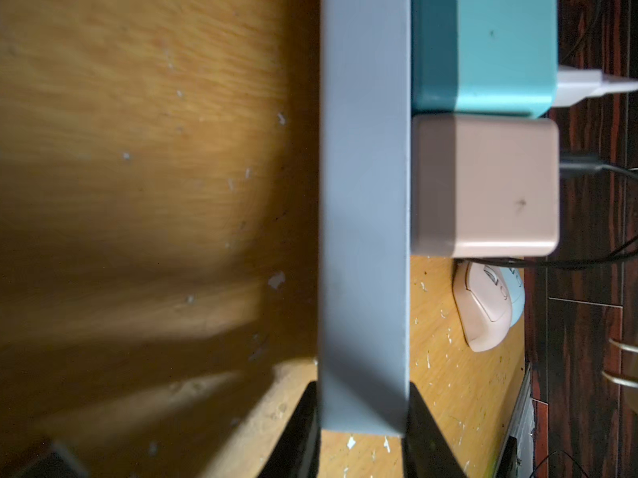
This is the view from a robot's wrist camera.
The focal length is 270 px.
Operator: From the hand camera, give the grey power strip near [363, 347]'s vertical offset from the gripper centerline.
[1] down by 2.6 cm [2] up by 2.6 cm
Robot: 2
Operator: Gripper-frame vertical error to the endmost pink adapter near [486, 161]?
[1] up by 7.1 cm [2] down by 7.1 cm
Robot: 1
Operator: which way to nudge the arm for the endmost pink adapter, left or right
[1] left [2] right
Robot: 2
